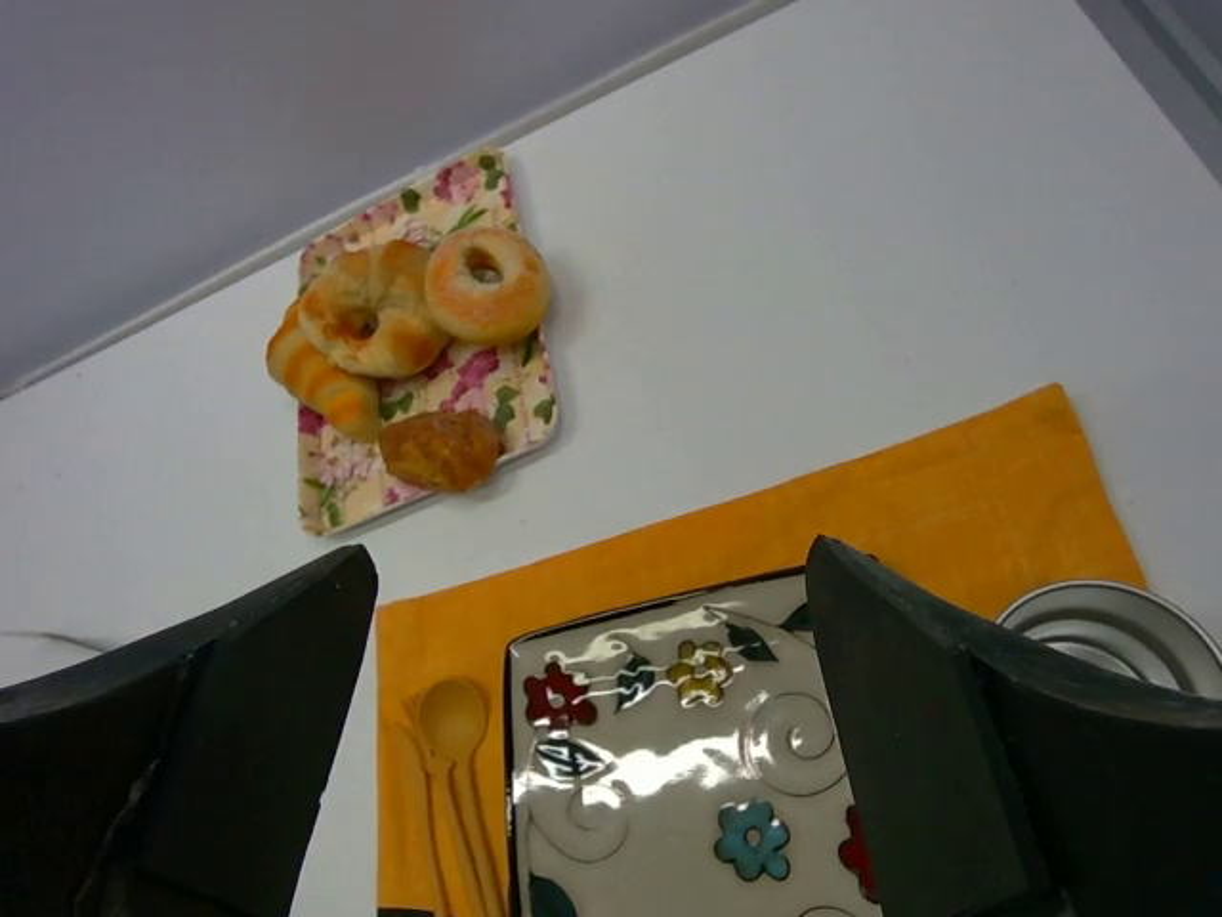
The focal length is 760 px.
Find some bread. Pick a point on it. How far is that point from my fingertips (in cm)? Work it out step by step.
Where the fingertips would meet: at (588, 561), depth ≈ 14.9 cm
Bread: at (485, 277), depth ≈ 54.2 cm
Forward = object depth - fingertip depth = 54.2 - 14.9 = 39.3 cm
Right of the fingertips ≈ -8.7 cm
Down from the fingertips ≈ -15.3 cm
Distance = √(forward² + right² + down²) = √(39.3² + (-8.7)² + (-15.3)²) = 43.1 cm
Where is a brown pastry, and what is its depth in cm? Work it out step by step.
Pixel: (440, 449)
Opposite edges: (439, 411), (439, 490)
Size in the image = 490 - 411 = 79 px
Actual size ≈ 5.1 cm
Depth = focal length · actual size / size in the image = 760 · 5.1 / 79 = 49.1 cm
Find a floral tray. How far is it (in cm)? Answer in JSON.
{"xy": [346, 488], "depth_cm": 55.0}
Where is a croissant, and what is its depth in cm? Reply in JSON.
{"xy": [340, 396], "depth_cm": 53.9}
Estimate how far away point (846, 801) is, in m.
0.334
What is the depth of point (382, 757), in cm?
44.8
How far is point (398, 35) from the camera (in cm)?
57.2
